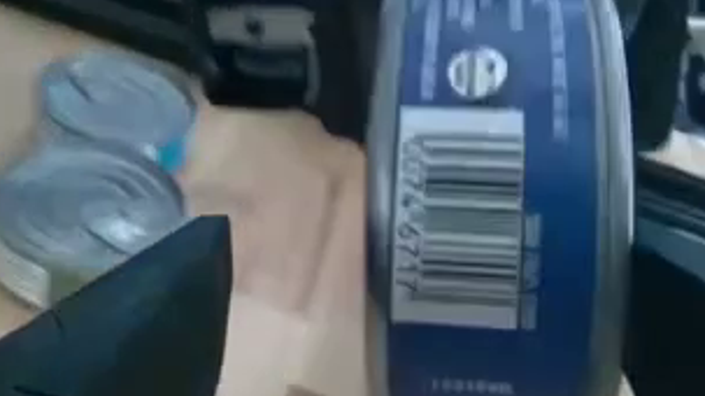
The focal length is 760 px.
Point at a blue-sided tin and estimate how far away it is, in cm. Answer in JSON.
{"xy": [496, 140], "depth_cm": 9.3}
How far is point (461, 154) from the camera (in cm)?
9.3
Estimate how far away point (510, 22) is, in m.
0.099
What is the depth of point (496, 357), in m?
0.093
